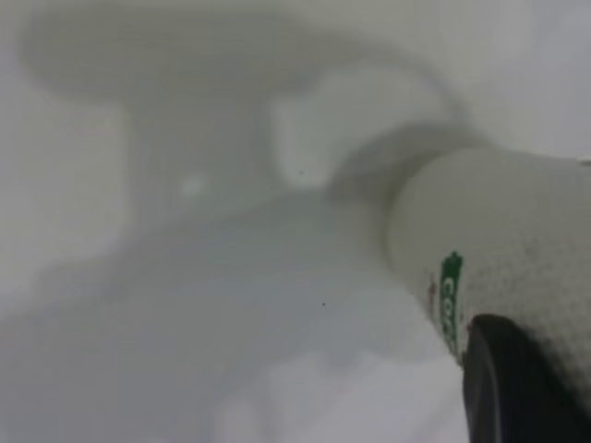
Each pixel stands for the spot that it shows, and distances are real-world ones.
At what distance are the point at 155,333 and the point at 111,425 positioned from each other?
0.039 metres

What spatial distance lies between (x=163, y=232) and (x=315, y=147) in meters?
0.065

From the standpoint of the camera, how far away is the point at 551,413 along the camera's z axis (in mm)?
91

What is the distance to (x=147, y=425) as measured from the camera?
0.219 metres

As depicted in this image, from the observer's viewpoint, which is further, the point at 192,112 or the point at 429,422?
the point at 429,422

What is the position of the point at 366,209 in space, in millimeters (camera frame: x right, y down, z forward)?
(25, -8, 223)

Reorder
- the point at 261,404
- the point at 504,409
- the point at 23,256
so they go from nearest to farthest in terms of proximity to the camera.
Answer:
the point at 504,409 < the point at 23,256 < the point at 261,404

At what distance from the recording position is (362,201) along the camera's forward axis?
0.729 ft

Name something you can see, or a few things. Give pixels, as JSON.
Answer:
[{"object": "cup", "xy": [499, 232]}]

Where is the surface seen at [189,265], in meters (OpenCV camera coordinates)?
(-0.042, 0.014, 0.212)

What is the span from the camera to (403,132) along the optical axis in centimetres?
22.1

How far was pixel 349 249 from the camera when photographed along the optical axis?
0.224 meters

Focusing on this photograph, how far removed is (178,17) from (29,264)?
10.1cm

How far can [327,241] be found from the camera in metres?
0.222

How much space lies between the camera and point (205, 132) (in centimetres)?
20.5

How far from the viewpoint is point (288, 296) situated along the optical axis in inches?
8.74

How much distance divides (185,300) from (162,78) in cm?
8.1

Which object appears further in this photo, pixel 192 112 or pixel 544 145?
pixel 544 145
